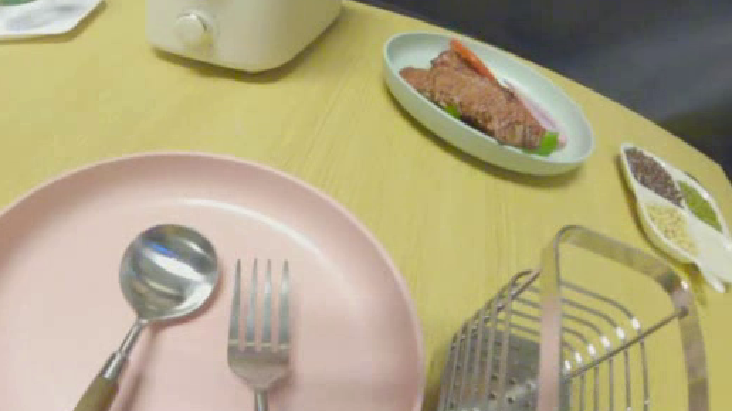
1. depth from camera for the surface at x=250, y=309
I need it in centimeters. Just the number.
20.0
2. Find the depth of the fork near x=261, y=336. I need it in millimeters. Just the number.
189
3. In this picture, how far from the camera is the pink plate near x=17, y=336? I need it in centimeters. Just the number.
15.6
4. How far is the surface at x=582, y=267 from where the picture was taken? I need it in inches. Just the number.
12.0
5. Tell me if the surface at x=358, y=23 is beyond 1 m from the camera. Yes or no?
no
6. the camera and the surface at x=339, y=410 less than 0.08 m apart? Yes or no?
no
